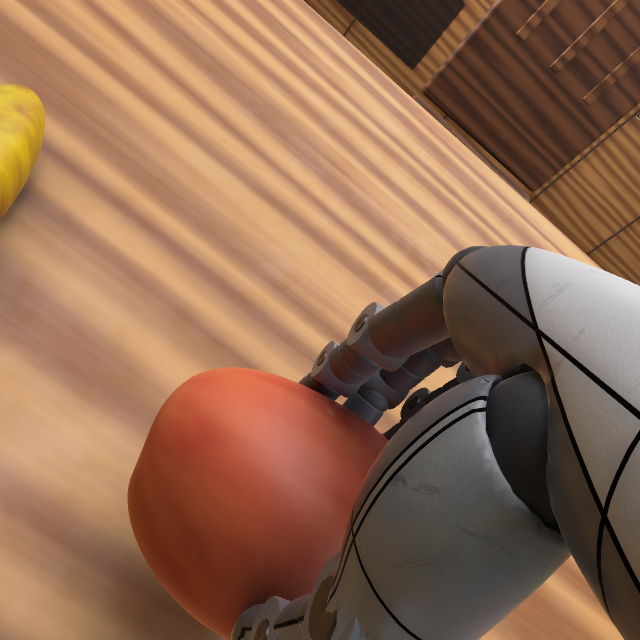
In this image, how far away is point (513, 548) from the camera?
8.1cm

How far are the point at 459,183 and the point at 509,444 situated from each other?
0.669 metres

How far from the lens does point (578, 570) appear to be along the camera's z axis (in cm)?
42.0

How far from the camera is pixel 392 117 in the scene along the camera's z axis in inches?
27.49

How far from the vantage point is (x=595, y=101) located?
5.126 feet

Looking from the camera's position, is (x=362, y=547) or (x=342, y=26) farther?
(x=342, y=26)

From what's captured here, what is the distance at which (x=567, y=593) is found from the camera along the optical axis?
399 mm

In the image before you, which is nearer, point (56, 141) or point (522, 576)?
point (522, 576)

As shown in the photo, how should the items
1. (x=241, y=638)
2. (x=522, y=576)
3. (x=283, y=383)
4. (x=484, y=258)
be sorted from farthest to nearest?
(x=283, y=383), (x=241, y=638), (x=484, y=258), (x=522, y=576)

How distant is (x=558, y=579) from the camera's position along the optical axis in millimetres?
402

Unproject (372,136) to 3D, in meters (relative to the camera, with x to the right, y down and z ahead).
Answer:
(0.059, -0.207, 0.633)

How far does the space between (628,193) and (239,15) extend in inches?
110.91

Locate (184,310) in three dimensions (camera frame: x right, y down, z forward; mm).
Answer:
(-82, -6, 340)

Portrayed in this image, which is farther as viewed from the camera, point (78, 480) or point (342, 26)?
point (342, 26)

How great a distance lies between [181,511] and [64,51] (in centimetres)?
37.8

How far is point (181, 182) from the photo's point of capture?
15.86 inches

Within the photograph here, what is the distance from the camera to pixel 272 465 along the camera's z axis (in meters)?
0.162

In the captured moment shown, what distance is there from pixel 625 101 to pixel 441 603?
5.870 ft

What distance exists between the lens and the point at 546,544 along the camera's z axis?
0.080 m

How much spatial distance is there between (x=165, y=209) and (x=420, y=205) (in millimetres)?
316

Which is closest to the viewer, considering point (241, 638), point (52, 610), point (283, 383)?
point (241, 638)

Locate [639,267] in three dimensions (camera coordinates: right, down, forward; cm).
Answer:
(174.9, -28.7, 307.7)

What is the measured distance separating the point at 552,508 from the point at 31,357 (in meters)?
0.259
